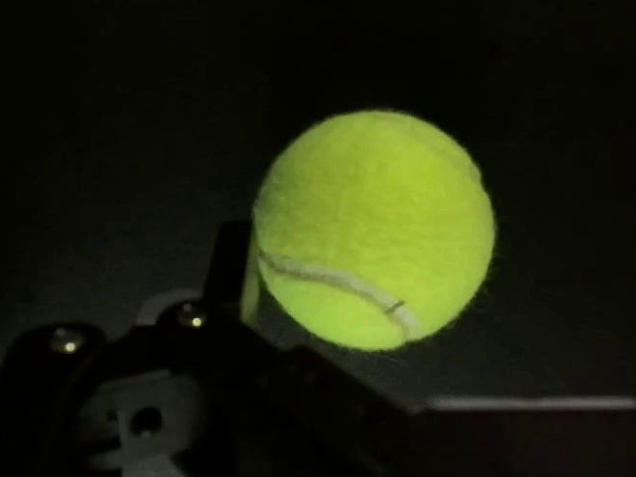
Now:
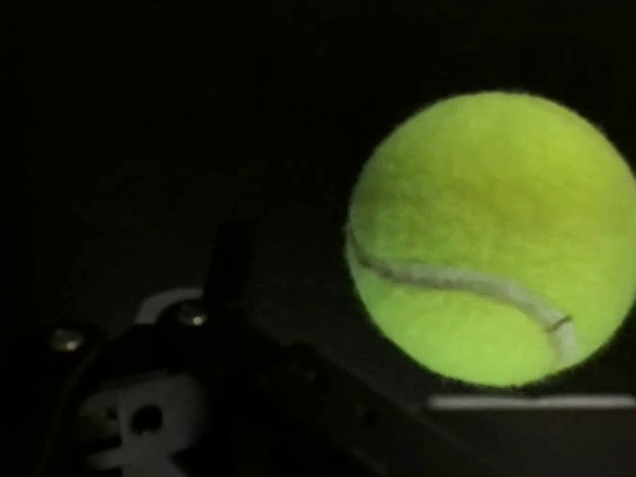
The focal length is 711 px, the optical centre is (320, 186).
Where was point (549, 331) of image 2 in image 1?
[387, 312]
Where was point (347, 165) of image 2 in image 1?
[257, 154]
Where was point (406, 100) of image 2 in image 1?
[309, 100]
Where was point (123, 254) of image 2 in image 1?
[68, 222]
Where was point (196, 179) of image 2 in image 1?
[128, 162]
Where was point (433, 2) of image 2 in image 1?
[334, 16]
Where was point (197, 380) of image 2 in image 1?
on the gripper
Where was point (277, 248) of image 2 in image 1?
[197, 221]
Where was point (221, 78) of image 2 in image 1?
[149, 77]
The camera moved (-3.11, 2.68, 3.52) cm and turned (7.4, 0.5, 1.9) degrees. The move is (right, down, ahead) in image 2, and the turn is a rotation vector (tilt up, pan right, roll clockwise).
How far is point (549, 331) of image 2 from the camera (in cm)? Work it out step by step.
In image 1: (387, 312)
Lens distortion: small
With the camera's turn undone = (387, 312) rotated by (-7.4, -0.5, -1.9) degrees = (389, 407)
Disparity in x = 389 − 549 = -160 px
Pixels from centre = 389 − 320 = 69 px
Depth = (focal length × move right − pixels from centre × move ahead) / disparity = (711 × (-3.11) − 69 × 3.52) / (-160) = (-2211.21 − 242.88) / (-160) = -2454.09 / (-160) = 15.3 cm
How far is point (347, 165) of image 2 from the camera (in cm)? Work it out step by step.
In image 1: (257, 154)
Lens distortion: small
With the camera's turn undone = (257, 154) rotated by (-7.4, -0.5, -1.9) degrees = (251, 248)
Disparity in x = 251 − 347 = -96 px
Pixels from centre = 251 − 320 = -69 px
Depth = (focal length × move right − pixels from centre × move ahead) / disparity = (711 × (-3.11) − (-69) × 3.52) / (-96) = (-2211.21 − (-242.88)) / (-96) = -1968.33 / (-96) = 20.5 cm
